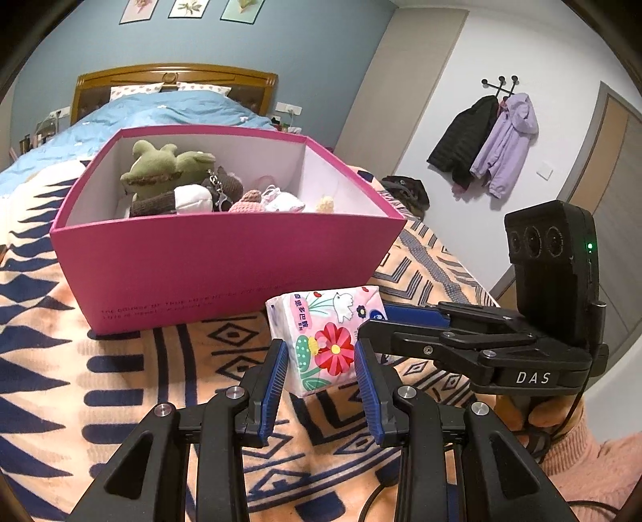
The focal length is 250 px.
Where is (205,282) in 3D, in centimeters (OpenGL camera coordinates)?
(-8.4, 0.1, -16.4)

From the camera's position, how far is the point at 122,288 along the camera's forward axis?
124 millimetres

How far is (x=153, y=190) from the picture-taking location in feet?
0.73

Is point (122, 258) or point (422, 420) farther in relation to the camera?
point (122, 258)

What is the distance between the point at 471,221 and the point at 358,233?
1.49 metres

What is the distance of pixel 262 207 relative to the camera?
232 millimetres

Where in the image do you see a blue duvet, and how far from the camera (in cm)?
[160,113], 90.4 cm

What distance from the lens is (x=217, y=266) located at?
0.16m

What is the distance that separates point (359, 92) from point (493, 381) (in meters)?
2.64

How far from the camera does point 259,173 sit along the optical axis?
360mm

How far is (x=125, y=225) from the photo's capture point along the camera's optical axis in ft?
0.33

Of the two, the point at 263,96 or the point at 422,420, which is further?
the point at 263,96

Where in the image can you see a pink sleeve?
(576, 449)

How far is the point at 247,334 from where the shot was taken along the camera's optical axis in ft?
0.66

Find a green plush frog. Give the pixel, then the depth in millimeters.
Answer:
[160,169], 220 millimeters

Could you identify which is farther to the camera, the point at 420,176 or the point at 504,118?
the point at 420,176

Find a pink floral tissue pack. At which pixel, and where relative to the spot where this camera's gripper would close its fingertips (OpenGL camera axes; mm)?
(324, 317), offset (1, 17, 4)

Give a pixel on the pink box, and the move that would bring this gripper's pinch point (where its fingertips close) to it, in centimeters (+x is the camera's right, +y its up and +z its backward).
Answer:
(224, 261), offset (-6.7, 5.0, -2.9)

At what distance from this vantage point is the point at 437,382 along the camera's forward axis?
0.758 feet

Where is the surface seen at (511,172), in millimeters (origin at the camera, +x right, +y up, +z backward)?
(1059, 624, -978)

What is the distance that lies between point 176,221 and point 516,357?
18.8 centimetres

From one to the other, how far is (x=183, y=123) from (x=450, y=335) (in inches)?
62.11
